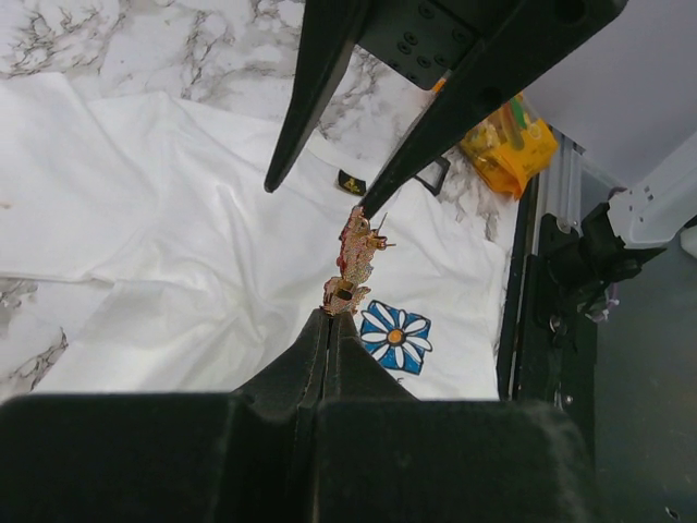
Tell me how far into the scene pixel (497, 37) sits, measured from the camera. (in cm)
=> Around 12.1 centimetres.
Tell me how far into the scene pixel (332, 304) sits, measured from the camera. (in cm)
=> Around 13.7 centimetres.
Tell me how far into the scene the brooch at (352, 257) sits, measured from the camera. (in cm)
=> Around 14.7 centimetres.
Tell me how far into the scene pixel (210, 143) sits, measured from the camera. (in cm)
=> Around 45.7 centimetres.
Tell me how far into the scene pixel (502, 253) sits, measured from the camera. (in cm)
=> Around 57.9 centimetres.
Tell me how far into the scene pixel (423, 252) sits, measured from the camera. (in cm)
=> Around 51.0 centimetres.
